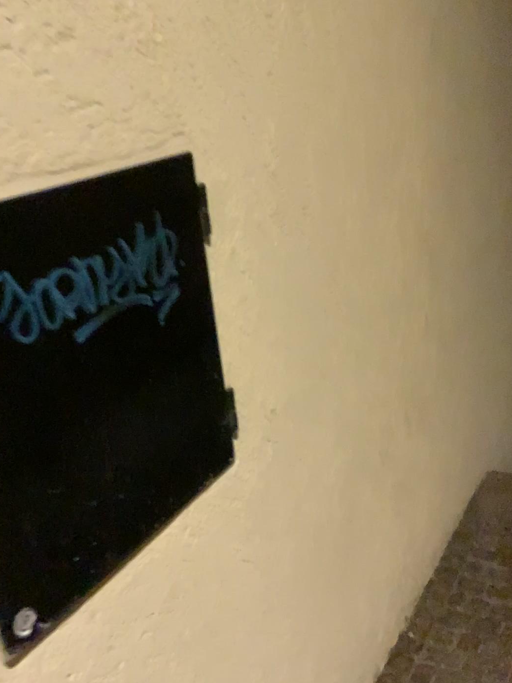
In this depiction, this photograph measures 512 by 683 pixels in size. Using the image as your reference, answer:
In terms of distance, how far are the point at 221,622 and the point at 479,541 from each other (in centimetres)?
132

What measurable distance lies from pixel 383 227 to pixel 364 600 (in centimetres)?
88

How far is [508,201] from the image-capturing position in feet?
9.98

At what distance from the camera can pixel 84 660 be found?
1.04 m

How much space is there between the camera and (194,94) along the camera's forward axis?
3.82ft

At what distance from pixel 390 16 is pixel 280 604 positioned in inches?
54.1

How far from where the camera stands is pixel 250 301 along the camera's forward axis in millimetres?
1351

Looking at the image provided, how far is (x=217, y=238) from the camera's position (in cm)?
124

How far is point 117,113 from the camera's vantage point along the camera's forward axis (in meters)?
1.01

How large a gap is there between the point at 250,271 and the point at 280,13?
47 centimetres

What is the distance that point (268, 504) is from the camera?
1443mm

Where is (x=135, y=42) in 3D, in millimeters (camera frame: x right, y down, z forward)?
(-160, -398, 1035)

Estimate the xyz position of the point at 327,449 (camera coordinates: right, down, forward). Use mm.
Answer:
(147, 220, 1628)

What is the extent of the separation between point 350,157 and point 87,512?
1006mm

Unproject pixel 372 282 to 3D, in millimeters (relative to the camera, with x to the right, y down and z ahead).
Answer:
(268, -135, 1823)

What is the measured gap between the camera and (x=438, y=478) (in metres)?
2.36

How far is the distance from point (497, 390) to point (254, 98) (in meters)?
2.01

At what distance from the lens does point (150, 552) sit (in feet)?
3.75
